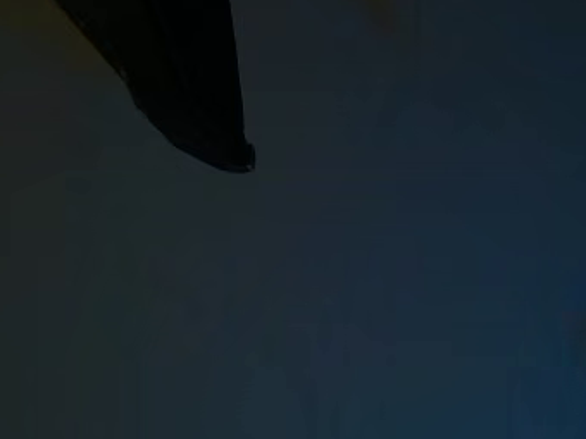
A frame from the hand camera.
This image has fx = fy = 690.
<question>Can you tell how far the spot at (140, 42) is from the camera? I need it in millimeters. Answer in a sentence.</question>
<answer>The depth of the spot at (140, 42) is 81 millimeters.</answer>
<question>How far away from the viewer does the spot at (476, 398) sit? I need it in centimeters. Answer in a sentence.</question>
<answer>The camera is separated from the spot at (476, 398) by 18.9 centimeters.</answer>
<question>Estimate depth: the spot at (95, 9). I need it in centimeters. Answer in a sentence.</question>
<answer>From the lens, the spot at (95, 9) is about 7.7 centimeters away.</answer>
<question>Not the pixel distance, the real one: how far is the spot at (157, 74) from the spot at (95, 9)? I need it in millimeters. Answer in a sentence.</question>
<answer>The real-world distance between the spot at (157, 74) and the spot at (95, 9) is approximately 11 millimeters.</answer>
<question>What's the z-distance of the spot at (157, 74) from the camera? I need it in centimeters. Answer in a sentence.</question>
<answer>The spot at (157, 74) lies at roughly 8.5 centimeters from the camera.</answer>
